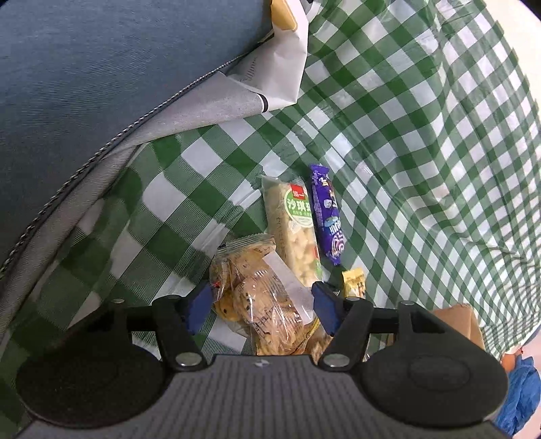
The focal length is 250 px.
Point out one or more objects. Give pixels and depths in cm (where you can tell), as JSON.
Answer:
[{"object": "white bag", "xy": [281, 74], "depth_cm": 23.5}, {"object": "clear cookie packet", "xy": [267, 311]}]

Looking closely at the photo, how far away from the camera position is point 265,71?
9.58 inches

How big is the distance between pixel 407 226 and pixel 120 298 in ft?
1.58

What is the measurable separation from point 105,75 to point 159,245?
0.13 metres

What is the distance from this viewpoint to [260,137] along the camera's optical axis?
0.28 m

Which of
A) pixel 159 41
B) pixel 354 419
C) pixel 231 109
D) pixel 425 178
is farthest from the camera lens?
pixel 425 178

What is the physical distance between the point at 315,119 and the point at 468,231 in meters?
0.42

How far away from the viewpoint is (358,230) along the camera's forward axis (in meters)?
0.34

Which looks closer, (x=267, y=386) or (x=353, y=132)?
(x=267, y=386)

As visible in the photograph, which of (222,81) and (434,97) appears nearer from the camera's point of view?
(222,81)

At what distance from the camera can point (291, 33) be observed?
0.20 m

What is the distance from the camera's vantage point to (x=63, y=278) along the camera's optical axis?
0.11m

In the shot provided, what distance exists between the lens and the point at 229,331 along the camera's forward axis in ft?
0.64

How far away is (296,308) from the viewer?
5.70 inches

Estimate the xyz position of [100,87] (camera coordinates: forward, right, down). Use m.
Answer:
(0.092, -0.082, -0.069)

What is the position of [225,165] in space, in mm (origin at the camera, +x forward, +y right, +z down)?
(243, -38, -59)

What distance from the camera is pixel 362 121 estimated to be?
0.37 meters

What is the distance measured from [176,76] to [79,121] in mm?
98
